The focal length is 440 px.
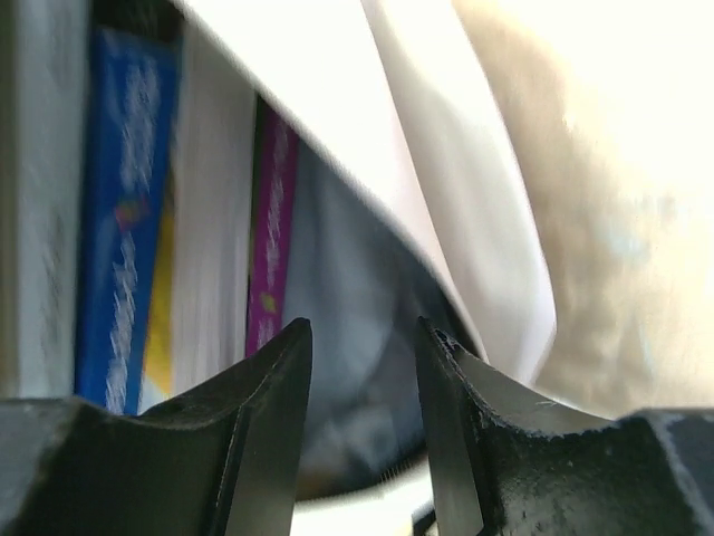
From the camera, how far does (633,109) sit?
0.470 feet

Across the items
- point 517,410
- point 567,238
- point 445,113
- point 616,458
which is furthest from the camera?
point 567,238

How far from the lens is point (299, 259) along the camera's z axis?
192 millimetres

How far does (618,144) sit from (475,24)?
72 mm

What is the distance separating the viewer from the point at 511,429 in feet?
0.169

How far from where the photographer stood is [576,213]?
0.157 m

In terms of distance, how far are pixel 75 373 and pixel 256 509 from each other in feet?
0.401

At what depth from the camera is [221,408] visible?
0.242ft

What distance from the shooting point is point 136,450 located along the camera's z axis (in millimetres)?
43

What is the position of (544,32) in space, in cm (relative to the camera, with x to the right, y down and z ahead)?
(6.4, -8.7, 15.6)

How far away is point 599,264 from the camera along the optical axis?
155 mm

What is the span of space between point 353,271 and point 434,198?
5.3 cm

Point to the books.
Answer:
(124, 223)

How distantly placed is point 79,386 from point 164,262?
5.5cm

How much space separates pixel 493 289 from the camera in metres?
0.139

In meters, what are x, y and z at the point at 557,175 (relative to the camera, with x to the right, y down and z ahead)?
(0.070, -0.036, 0.159)

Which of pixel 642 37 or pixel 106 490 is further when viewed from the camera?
pixel 642 37

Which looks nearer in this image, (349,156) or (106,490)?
(106,490)
